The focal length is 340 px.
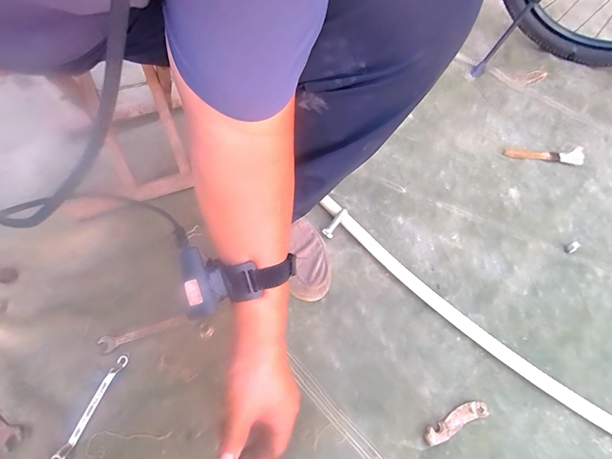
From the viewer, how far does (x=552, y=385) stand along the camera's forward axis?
482 mm

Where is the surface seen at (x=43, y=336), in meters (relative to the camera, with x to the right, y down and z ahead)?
(-0.375, 0.152, 0.490)

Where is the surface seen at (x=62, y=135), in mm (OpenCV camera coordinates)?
(-487, -188, 687)

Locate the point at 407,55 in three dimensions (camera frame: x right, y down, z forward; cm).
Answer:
(6.8, -11.6, 22.9)

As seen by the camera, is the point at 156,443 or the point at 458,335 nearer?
the point at 156,443

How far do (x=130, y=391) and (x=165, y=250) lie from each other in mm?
215

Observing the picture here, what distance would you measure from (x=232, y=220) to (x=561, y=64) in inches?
41.43

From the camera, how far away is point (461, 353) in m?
0.514

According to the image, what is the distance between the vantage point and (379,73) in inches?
9.74

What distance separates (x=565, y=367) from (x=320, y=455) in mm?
373

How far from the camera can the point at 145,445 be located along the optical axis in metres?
0.432

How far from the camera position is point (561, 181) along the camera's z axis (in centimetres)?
69.4

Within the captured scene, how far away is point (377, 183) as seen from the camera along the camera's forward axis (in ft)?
2.210

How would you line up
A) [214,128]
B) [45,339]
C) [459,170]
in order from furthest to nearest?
[459,170], [45,339], [214,128]

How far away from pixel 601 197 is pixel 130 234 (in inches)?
35.29

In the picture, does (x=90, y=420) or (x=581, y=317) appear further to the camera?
(x=581, y=317)

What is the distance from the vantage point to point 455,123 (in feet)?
2.485

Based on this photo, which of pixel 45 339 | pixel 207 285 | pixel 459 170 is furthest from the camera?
pixel 459 170

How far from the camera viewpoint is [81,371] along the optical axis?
47.2 cm

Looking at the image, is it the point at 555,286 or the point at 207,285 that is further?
the point at 555,286

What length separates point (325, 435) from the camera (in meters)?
0.446

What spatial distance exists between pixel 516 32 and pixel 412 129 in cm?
53.1

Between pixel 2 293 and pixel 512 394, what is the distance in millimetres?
779
